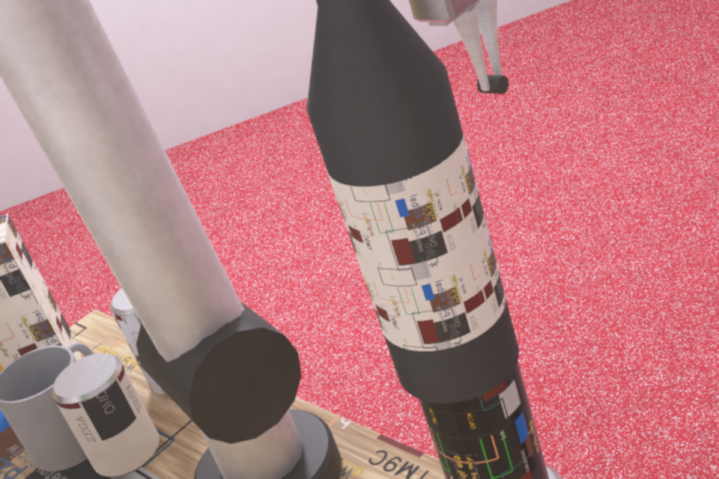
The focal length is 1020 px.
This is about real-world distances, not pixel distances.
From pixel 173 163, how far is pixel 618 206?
5.739 feet

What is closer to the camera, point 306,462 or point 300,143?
point 306,462

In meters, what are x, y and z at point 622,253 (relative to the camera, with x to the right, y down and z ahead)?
(0.648, 0.034, 2.531)

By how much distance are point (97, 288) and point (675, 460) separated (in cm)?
186.6

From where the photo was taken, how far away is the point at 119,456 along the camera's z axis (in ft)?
3.39

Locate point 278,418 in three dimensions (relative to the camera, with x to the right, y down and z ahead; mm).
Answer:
(-70, 154, 884)

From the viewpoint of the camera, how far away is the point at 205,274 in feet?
2.71

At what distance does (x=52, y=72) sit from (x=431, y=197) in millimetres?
322

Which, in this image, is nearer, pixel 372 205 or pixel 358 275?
pixel 372 205

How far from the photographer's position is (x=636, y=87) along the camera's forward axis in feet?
10.65

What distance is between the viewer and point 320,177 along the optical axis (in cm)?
334.2

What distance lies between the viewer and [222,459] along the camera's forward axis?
91.8cm

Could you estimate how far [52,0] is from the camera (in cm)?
69.3

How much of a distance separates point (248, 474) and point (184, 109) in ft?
10.07

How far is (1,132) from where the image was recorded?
3.73 meters

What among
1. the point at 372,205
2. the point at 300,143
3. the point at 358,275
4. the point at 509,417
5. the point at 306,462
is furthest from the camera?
the point at 300,143

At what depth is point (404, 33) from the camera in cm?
50.6
